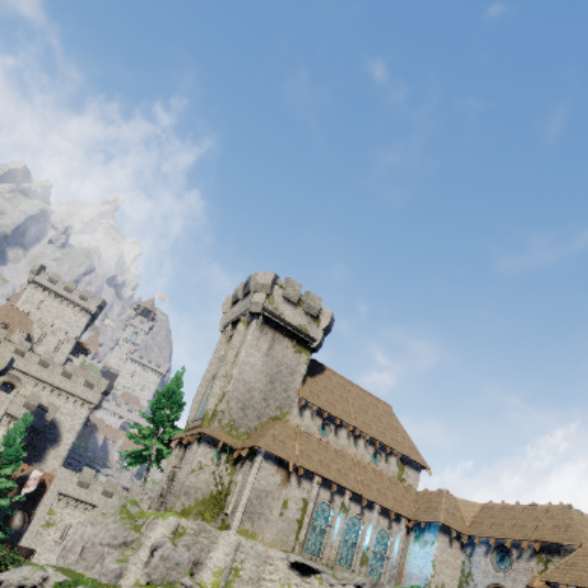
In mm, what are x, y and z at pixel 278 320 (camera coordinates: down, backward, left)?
(2473, -39846, 1269)

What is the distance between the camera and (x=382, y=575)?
33899mm

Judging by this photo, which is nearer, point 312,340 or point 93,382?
point 312,340

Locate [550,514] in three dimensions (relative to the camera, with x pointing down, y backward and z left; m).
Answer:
(15.84, -32.38, -18.37)

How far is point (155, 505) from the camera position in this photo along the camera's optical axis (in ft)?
112

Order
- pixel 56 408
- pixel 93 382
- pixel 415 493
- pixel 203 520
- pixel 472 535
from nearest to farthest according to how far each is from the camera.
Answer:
pixel 203 520, pixel 472 535, pixel 415 493, pixel 56 408, pixel 93 382

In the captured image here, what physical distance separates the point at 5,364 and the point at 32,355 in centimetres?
1889

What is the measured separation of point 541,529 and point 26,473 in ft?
169

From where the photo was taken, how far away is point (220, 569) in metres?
26.8

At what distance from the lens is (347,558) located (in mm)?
32910

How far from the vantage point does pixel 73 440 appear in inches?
2394

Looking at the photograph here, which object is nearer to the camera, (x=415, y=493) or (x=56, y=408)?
(x=415, y=493)

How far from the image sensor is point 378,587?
1073 inches

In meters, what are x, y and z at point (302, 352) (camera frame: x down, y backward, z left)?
(5.20, -40.58, -0.74)

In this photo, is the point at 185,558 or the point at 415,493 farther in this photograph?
the point at 415,493

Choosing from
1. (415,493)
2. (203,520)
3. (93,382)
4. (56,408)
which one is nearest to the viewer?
(203,520)

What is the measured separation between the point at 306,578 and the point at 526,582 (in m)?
14.8

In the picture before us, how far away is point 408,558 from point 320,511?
8.80 metres

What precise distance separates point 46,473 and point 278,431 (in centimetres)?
3456

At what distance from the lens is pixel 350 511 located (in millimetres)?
34325

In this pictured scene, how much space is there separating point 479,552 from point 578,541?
7.49 m

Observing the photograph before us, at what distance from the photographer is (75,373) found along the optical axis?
208 ft

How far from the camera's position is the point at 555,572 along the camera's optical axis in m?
26.2
